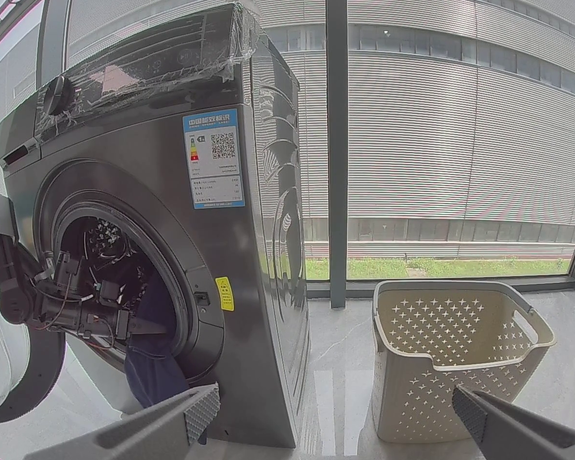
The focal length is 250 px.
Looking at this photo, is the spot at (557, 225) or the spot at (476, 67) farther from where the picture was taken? spot at (557, 225)
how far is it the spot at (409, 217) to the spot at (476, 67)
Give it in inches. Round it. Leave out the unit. 27
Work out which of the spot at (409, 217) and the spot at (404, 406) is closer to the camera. spot at (404, 406)
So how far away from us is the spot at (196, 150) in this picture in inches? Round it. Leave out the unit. 11
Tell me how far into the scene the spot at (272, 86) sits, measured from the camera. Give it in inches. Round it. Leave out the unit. 14
